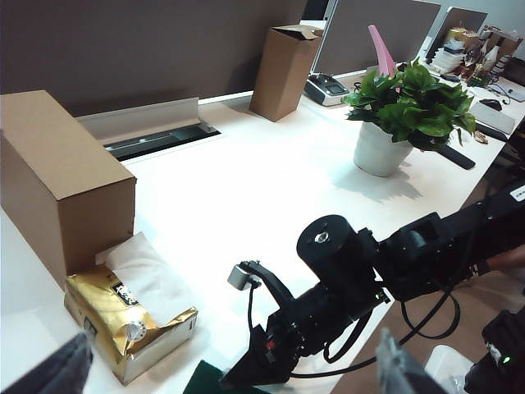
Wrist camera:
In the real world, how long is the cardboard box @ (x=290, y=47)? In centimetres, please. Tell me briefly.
Approximately 26 centimetres.
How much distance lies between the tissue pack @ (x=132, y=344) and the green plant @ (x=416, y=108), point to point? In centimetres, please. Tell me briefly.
~74 centimetres
